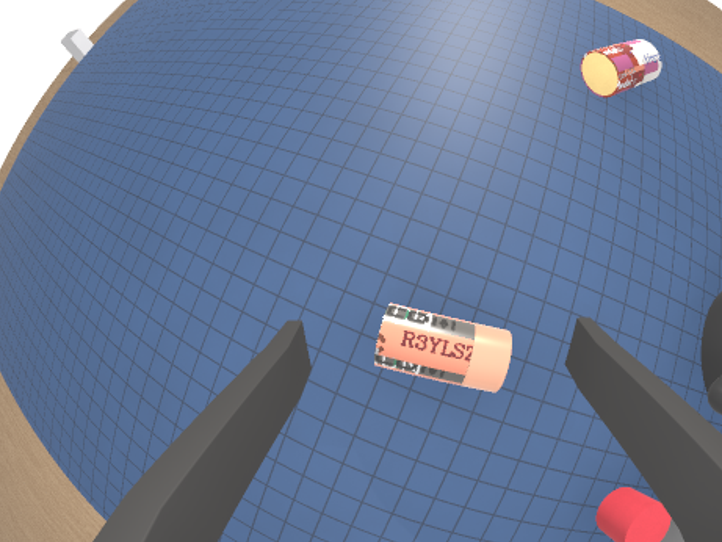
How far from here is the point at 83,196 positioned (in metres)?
0.210

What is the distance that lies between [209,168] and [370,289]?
0.126 m

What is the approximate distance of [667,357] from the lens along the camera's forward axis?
0.393ft

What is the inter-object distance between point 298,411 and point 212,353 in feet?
0.175

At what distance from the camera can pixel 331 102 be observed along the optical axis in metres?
0.188

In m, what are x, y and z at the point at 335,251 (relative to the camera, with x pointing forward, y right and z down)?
(0.162, -0.012, -0.009)

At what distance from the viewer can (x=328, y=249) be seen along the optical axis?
0.163 metres

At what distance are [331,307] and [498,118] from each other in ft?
0.454

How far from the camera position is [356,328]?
0.151 metres

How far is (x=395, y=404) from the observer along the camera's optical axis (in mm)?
140

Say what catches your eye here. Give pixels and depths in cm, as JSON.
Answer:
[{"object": "cylinder", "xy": [633, 520], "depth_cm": 8.1}, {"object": "battery", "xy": [444, 348], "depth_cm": 11.8}]

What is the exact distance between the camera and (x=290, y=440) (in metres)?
0.142

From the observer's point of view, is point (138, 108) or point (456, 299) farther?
point (138, 108)

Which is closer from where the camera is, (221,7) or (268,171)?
(268,171)

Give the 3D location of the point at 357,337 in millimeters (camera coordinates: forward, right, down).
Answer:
(150, -2, 30)

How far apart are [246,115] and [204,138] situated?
0.032 metres

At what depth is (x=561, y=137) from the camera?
16.0 cm

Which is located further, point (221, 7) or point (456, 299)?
point (221, 7)
